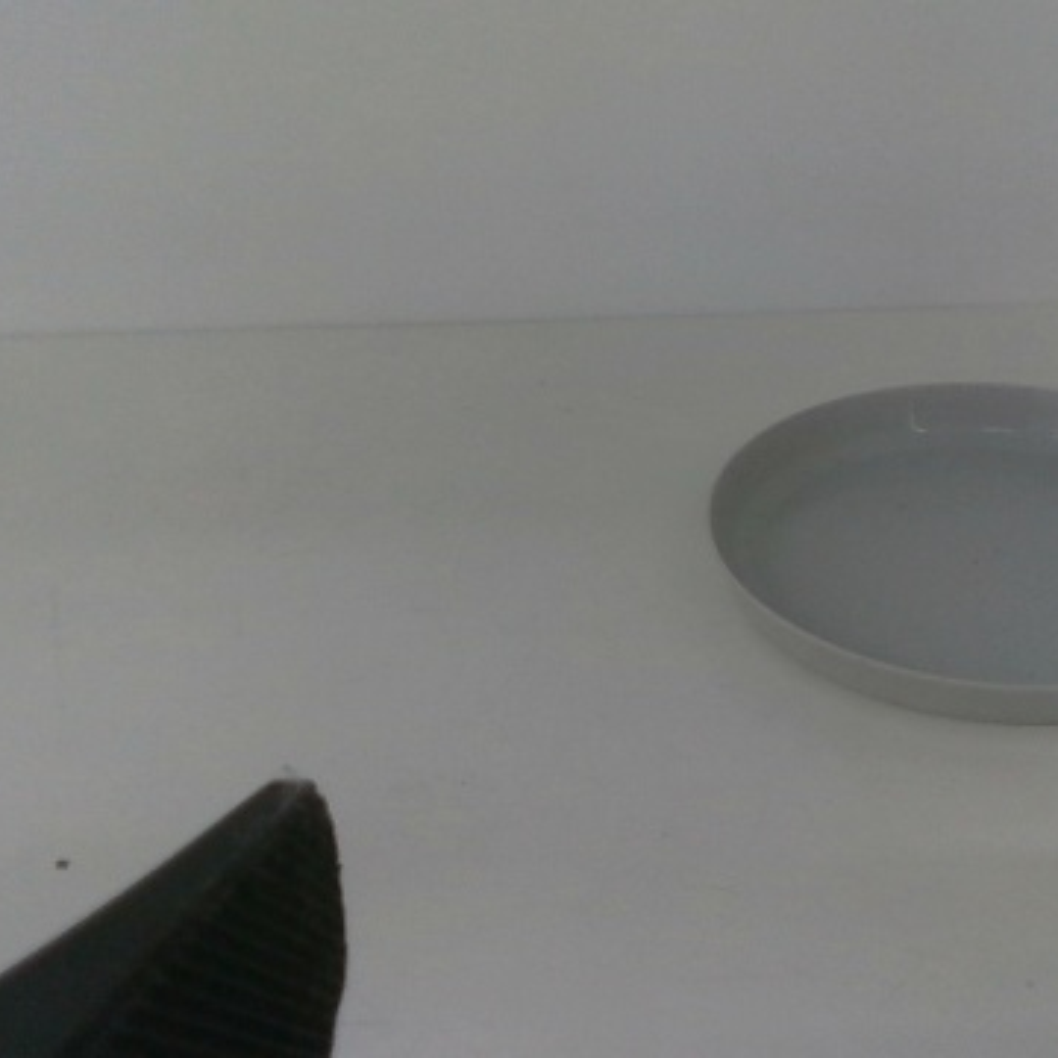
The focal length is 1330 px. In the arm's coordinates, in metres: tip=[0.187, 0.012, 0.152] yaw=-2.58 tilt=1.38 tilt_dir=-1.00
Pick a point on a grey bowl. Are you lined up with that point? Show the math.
Grey bowl: pixel (1003, 545)
Going straight down, the gripper lands: below the picture
Offset right in the picture ~ 0.100 m
Offset up in the picture ~ 0.292 m
Picture right, in the arm's axes = (cos(yaw), sin(yaw)) = (cos(-2.58), sin(-2.58)) = (-0.846, -0.533)
Picture up, in the arm's axes = (-sin(yaw), cos(yaw)) = (0.533, -0.846)
Move = offset right * picture right + offset up * picture up = 0.100 * (-0.846, -0.533) + 0.292 * (0.533, -0.846) = (0.071, -0.300) m
Target = tip + move = (0.187, 0.012) + (0.071, -0.300) = (0.258, -0.288) m
Distance to move = sqrt(0.071**2 + (-0.300)**2) = 0.308 m
Lined up (within 0.02 m)? 0.308 >= 0.02, so no
